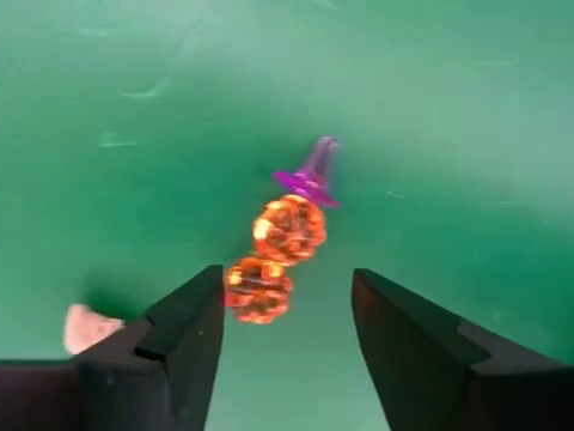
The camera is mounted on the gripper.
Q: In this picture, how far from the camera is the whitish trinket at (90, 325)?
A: 12.5 cm
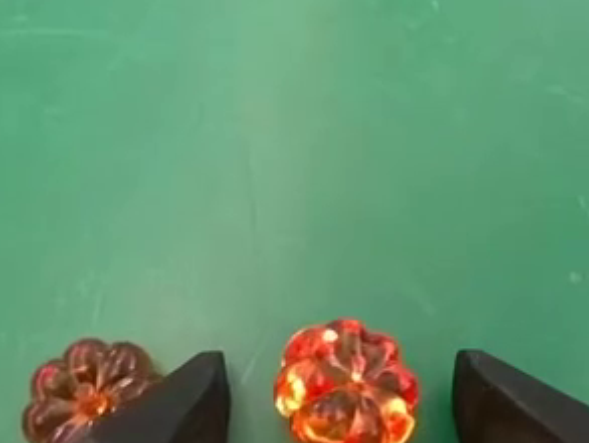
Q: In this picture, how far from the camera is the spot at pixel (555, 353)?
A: 10.7 cm
